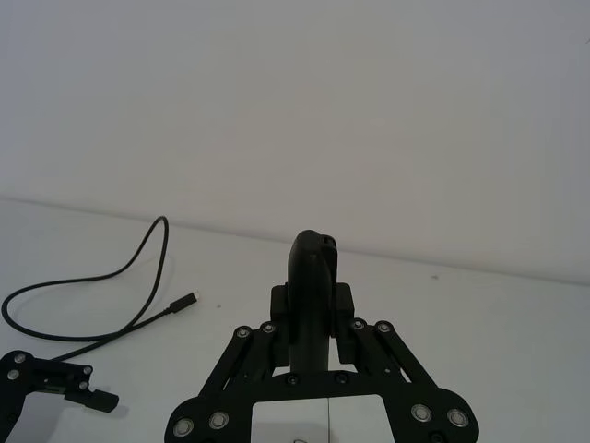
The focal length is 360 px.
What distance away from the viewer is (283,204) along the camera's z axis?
59.9 centimetres

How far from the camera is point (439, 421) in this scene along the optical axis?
99 mm

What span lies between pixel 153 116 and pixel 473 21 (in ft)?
1.534

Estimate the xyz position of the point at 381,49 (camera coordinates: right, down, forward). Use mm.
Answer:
(109, -221, 463)

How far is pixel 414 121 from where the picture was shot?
1.626 feet

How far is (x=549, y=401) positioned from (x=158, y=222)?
593 millimetres

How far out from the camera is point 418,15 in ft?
1.435

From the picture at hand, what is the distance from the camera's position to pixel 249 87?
0.521m

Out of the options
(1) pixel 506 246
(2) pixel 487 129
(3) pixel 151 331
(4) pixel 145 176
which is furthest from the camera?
(4) pixel 145 176

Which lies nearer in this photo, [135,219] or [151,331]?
[151,331]

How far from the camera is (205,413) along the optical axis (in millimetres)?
102

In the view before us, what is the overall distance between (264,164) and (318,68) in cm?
16.5

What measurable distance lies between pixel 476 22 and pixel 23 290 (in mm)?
660

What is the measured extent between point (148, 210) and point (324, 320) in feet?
1.910

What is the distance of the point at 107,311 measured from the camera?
45.2 centimetres

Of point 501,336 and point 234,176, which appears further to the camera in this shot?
point 234,176

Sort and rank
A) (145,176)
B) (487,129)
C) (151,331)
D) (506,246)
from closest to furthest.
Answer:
(151,331) < (487,129) < (506,246) < (145,176)

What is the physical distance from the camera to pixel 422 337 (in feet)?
1.425

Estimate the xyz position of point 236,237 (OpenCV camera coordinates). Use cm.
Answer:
(-10.0, 2.7, 60.4)

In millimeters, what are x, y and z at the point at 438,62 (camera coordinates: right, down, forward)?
(180, -202, 456)

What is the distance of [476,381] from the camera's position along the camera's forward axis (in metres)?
0.381

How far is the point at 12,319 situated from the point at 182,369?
228 mm

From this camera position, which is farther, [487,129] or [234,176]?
[234,176]
